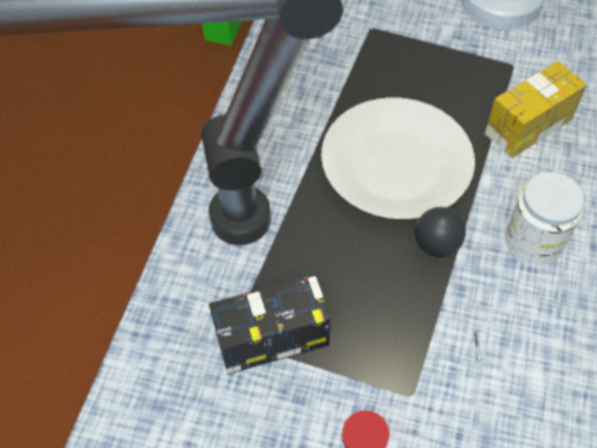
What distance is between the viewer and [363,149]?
1114 mm

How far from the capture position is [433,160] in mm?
1101

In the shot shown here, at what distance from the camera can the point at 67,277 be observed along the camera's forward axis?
2.016 meters

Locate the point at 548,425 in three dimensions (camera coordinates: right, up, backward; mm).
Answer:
(296, -237, -884)

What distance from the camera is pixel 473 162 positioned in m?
1.072

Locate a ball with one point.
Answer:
(440, 231)

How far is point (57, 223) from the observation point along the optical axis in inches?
83.07

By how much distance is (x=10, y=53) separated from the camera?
2.461m

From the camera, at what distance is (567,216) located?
3.015ft

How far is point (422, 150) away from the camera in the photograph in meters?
1.111
